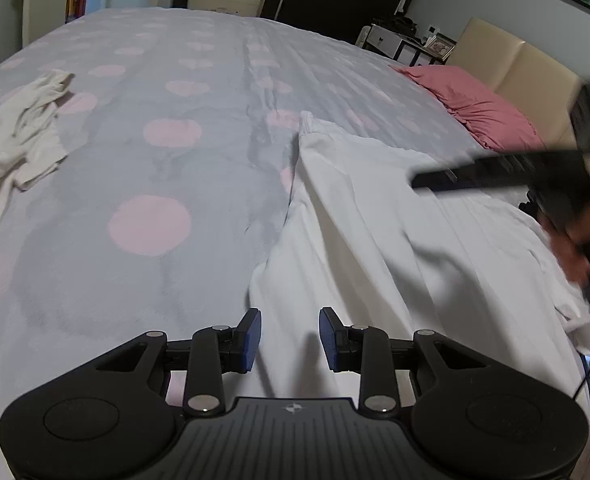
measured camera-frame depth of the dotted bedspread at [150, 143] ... 30.3 cm
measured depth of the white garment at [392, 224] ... 34.2 cm
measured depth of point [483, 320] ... 28.9 cm
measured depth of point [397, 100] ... 75.5 cm
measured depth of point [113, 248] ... 20.7 cm
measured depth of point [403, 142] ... 54.3 cm
